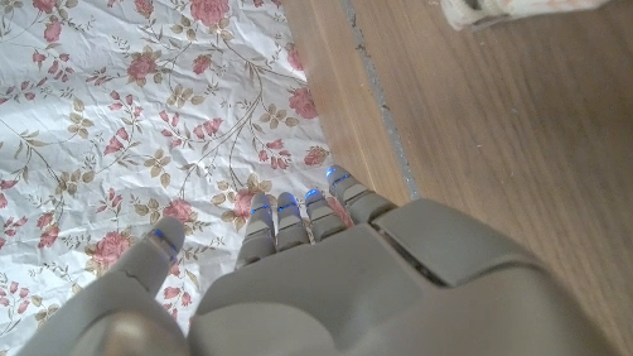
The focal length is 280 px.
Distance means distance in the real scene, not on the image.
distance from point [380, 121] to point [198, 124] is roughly 347 millimeters
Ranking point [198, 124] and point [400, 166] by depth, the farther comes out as point [198, 124].
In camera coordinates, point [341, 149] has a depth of 457 millimeters.
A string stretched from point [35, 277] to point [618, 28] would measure 658 millimeters.
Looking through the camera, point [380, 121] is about 292 millimeters away.
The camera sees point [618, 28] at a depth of 105 millimeters.
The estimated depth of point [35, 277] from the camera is 404 millimeters.
